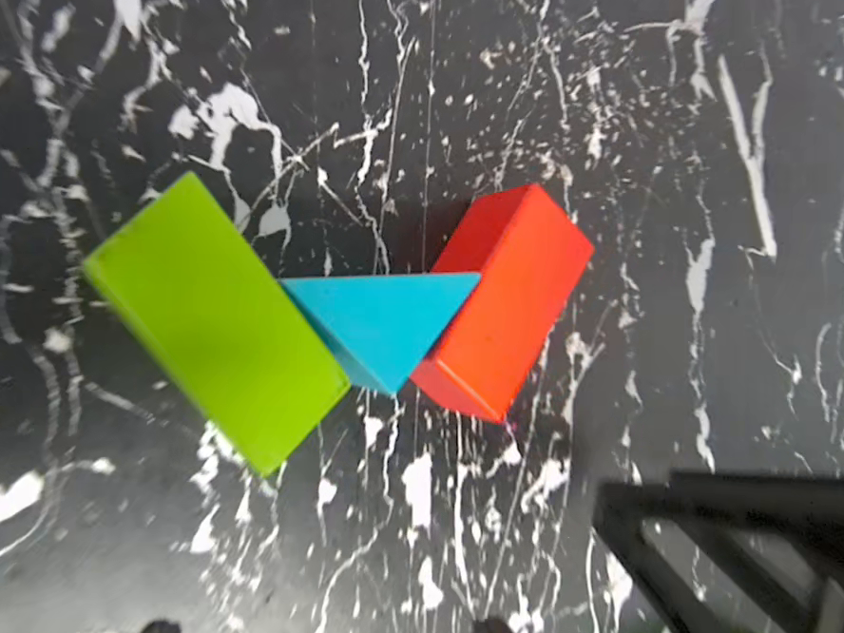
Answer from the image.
Width-wise, the small green block located at (182,277) comes in at three centimetres.
Along its longest axis, the small green block located at (182,277) measures six centimetres.
The z-distance from the camera to the teal triangle is fifteen centimetres.
The scene depth at the orange bar located at (517,238) is seventeen centimetres.
